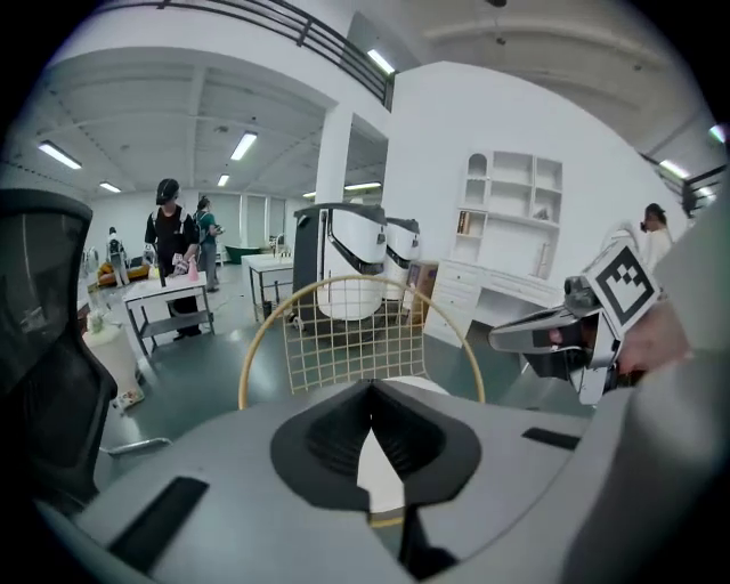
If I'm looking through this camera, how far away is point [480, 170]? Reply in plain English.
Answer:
About 1.33 metres.
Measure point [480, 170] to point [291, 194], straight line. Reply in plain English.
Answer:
6.11 metres or so.
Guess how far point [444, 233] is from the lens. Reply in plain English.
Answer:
Roughly 1.81 metres from the viewpoint.
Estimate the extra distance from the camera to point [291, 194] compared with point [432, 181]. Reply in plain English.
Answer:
My estimate is 3.66 metres.
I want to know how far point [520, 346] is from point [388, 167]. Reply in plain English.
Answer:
Best guess: 2.67 metres.
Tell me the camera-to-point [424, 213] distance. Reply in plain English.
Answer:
Roughly 1.91 metres from the viewpoint.
